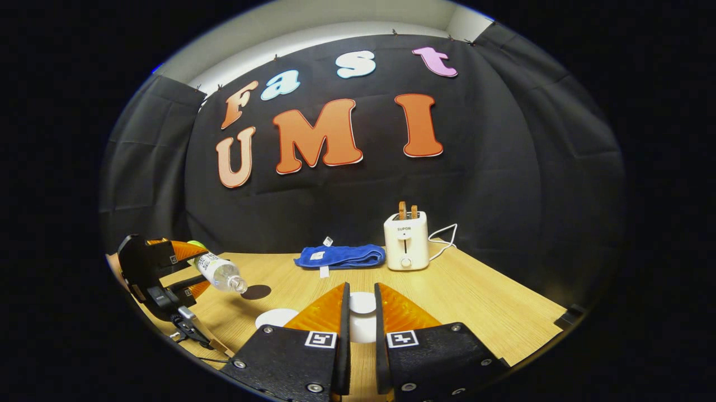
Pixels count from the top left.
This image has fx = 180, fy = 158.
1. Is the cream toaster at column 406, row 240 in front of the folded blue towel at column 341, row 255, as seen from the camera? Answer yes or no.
yes
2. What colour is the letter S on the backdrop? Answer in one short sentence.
The letter S is a very pale blue.
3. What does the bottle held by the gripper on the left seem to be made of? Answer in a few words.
Clear plastic
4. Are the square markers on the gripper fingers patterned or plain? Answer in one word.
Patterned
